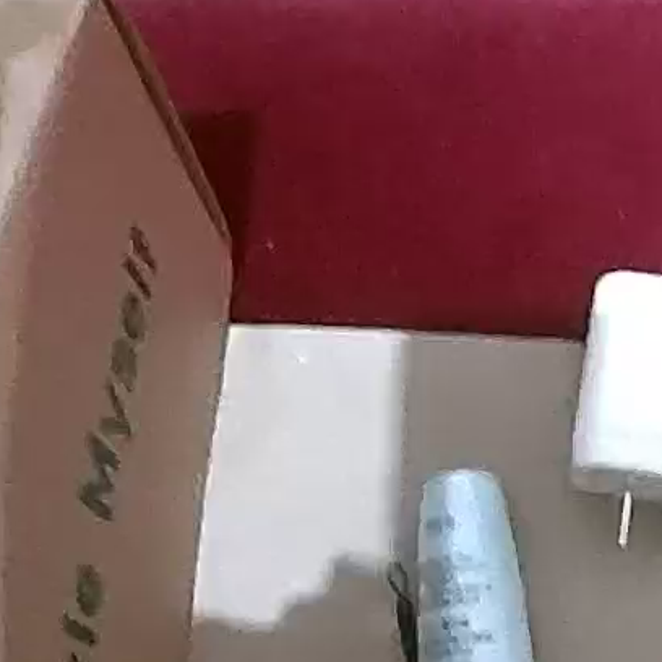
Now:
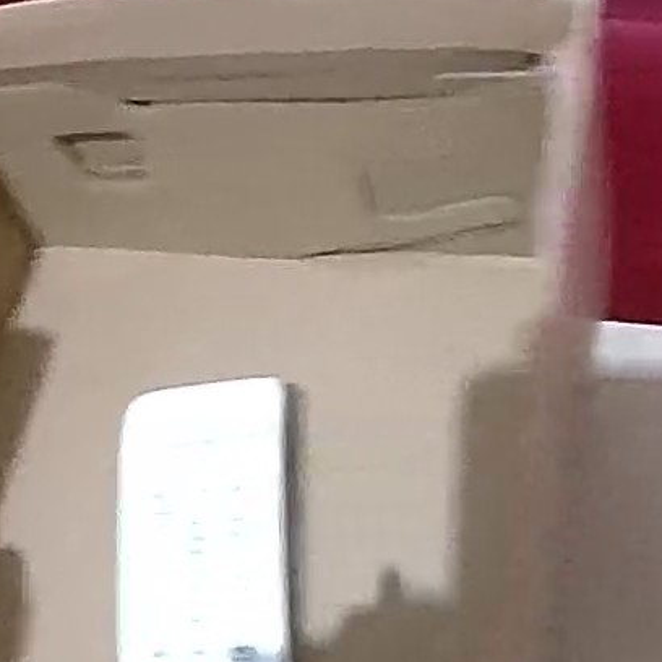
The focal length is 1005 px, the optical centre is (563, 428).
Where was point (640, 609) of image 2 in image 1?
[259, 646]
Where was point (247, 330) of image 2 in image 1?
out of view
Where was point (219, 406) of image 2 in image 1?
out of view
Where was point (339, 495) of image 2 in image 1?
out of view
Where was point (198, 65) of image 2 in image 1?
out of view
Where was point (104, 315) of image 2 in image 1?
out of view
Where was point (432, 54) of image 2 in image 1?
out of view
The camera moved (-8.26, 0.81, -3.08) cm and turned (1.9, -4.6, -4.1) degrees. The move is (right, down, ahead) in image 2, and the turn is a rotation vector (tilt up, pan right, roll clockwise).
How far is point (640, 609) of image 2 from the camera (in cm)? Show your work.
Same point in image 1: (259, 646)
Lens distortion: too large to triangulate
Depth by eye ≈ 27.6 cm
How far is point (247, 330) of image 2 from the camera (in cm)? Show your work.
Same point in image 1: out of view, so can't triangulate
Depth by eye ≈ 31.7 cm
